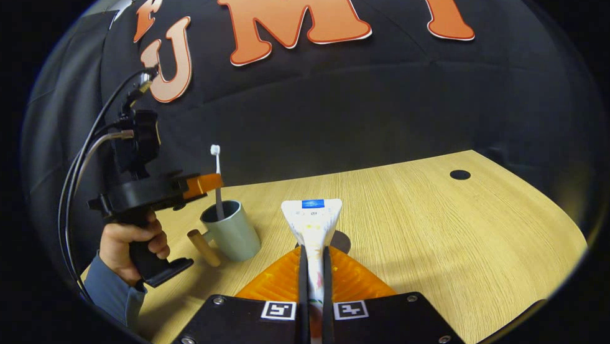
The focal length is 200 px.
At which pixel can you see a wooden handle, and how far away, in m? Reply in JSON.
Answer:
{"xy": [203, 248], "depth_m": 0.238}

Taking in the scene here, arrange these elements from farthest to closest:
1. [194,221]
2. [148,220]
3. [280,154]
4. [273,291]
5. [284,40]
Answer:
[280,154]
[194,221]
[284,40]
[148,220]
[273,291]

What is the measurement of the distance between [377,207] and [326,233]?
0.247 metres

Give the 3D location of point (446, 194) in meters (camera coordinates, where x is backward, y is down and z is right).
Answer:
(-0.324, 0.054, 0.280)

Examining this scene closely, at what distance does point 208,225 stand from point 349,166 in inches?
15.92

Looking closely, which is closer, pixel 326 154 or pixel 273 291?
pixel 273 291

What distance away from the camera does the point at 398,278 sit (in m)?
0.196

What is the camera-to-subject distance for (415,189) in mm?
373

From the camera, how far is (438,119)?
0.420 m

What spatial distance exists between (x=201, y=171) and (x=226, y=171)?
11.3cm

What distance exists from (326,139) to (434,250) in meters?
0.389

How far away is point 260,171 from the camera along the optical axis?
60.3 centimetres

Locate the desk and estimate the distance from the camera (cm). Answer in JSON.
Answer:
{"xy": [440, 255], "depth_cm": 20.2}

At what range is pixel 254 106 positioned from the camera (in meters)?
0.492

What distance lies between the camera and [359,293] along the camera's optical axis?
80mm

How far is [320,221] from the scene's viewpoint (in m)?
0.148

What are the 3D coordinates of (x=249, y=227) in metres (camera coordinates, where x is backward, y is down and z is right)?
(-0.297, 0.100, -0.088)

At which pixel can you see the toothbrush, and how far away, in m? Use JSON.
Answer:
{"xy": [219, 205], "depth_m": 0.278}

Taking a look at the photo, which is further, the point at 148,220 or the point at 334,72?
the point at 334,72

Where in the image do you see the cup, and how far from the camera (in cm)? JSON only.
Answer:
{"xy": [230, 230], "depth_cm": 26.1}

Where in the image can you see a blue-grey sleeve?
(108,294)

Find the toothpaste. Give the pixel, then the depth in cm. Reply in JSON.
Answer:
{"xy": [313, 222], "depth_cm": 14.8}

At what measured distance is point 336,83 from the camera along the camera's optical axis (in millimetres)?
427
